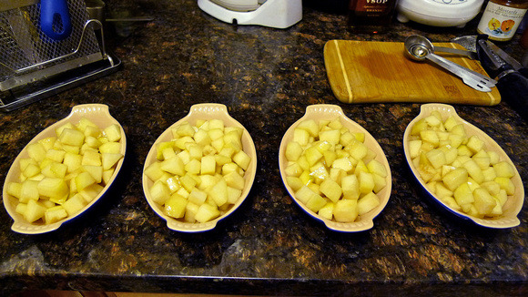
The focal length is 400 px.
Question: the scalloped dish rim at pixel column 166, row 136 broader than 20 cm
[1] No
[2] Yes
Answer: 1

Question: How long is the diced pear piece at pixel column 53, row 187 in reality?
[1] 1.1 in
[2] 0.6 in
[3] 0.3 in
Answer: 1

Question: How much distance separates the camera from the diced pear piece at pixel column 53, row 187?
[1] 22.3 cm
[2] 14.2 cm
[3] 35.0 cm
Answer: 3

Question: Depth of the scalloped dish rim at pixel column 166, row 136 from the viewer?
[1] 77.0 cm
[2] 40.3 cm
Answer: 2

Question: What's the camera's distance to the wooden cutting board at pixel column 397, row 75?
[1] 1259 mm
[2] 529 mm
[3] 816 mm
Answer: 2

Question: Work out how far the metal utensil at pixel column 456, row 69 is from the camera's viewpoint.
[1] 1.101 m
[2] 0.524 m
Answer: 2

